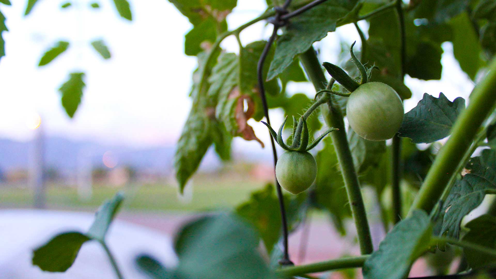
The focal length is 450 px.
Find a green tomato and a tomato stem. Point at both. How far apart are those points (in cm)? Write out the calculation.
Green tomato: pixel (375, 111), depth: about 18.0 cm
Tomato stem: pixel (341, 151), depth: about 24.0 cm
Gap in the image plane: about 1.8 cm
Depth gap = 24.0 - 18.0 = 6.0 cm
Distance = sqrt(gap in the image plane^2 + depth gap^2) = sqrt(1.8^2 + 6.0^2) = 6.3 cm
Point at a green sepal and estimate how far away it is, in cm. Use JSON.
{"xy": [359, 66], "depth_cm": 19.1}
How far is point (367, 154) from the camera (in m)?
0.26
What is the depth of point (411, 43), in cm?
32.7
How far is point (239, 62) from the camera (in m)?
0.29
